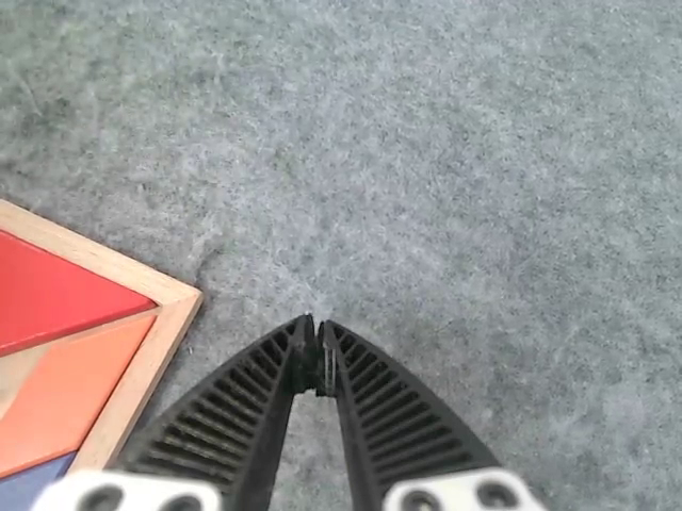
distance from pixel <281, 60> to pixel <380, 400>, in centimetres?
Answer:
The distance from pixel <281, 60> to pixel <380, 400> is 18 cm.
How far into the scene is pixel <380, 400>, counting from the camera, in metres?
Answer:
The distance from the camera to pixel <380, 400> is 0.10 m.
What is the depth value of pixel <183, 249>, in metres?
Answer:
The estimated depth of pixel <183, 249> from the camera is 0.19 m.
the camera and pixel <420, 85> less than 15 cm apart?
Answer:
No.
